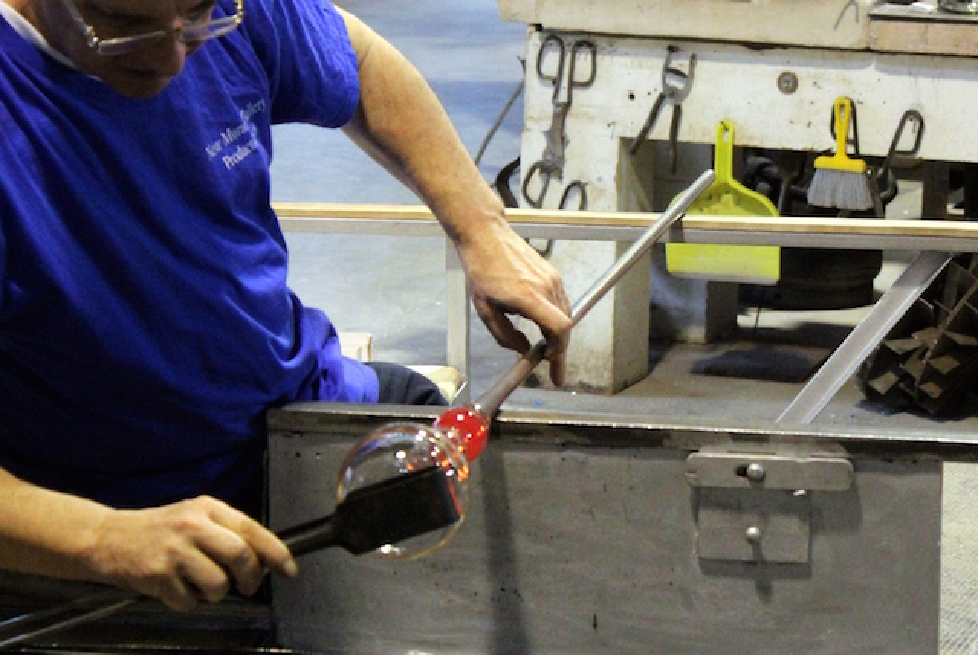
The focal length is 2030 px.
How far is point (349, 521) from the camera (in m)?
2.153
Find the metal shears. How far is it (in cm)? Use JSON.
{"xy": [561, 80], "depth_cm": 400.2}
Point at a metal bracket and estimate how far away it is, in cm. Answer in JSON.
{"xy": [760, 503], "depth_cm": 235.1}
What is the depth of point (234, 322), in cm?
240.0
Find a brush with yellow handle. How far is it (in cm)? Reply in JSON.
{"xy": [841, 171], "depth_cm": 393.2}
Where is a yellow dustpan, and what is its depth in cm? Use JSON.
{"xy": [726, 205], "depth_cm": 395.3}
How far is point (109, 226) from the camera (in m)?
2.308
